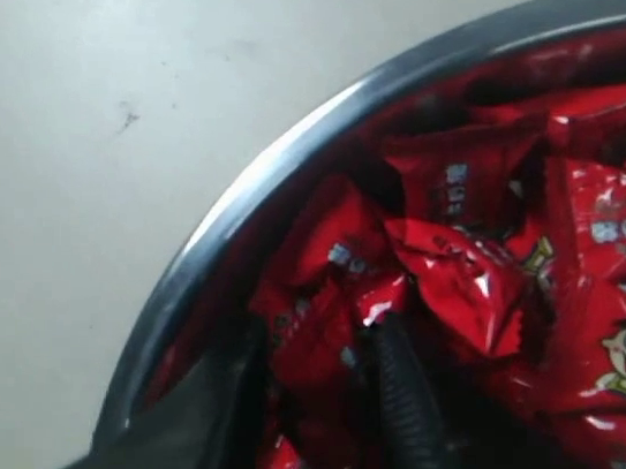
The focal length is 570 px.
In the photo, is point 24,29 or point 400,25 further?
point 24,29

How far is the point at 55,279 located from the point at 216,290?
7.4 cm

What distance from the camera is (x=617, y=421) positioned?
4.32 inches

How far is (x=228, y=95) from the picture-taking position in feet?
0.52

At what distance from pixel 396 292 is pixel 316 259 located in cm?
1.8

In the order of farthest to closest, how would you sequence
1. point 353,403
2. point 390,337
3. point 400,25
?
point 400,25 → point 353,403 → point 390,337

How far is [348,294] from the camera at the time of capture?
0.12 meters

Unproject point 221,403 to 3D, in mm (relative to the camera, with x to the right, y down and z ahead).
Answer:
(-13, 24, 83)

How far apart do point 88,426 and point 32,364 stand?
0.083 ft

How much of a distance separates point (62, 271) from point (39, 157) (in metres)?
0.04

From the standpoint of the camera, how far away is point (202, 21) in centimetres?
16.0

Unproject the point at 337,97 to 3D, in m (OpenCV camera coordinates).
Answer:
(0.005, -0.027, 0.112)

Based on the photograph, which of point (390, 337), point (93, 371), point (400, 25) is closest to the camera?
point (390, 337)

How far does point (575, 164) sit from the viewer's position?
11.0 centimetres

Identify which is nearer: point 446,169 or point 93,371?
point 446,169

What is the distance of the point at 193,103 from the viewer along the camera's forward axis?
16.1cm

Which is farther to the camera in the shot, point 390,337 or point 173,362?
point 173,362

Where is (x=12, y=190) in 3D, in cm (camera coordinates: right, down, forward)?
(-9.2, -1.4, 17.7)

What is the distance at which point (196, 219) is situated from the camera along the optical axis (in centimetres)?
16.0

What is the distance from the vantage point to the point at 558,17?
0.10m

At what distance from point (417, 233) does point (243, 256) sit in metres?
0.04

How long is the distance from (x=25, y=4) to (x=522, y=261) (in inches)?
6.46

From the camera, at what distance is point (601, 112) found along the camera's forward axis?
0.354 ft
